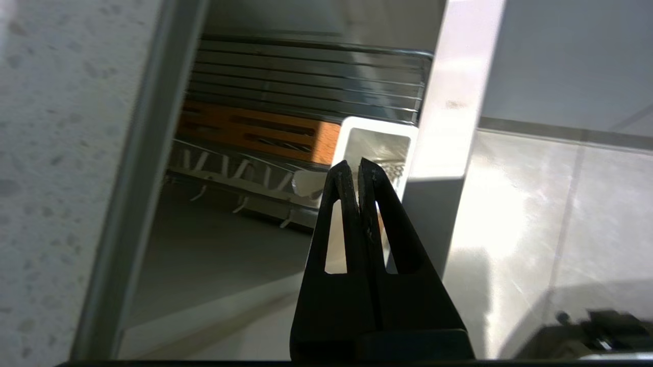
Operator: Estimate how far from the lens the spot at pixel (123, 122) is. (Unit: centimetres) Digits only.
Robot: 15.2
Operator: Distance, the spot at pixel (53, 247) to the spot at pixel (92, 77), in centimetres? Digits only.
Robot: 7.0
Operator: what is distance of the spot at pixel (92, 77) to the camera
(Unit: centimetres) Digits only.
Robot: 13.4
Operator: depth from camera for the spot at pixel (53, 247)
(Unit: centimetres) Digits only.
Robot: 13.1
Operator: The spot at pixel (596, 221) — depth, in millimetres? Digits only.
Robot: 745
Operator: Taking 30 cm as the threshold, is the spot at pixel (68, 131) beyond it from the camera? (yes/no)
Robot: No.
